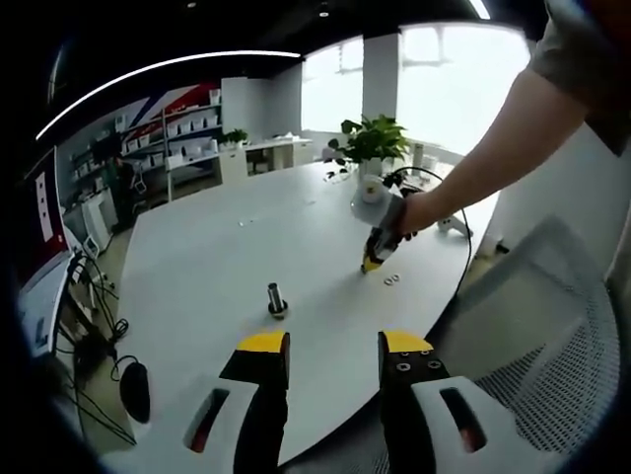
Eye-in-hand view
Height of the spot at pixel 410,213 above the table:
16cm.
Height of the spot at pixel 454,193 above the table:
21cm.
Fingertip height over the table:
19cm.
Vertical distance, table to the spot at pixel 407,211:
17cm.
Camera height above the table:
29cm.
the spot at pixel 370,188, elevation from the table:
20cm.
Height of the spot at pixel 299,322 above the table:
0cm.
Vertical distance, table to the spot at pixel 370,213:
16cm.
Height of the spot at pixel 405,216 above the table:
16cm.
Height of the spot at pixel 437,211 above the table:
18cm.
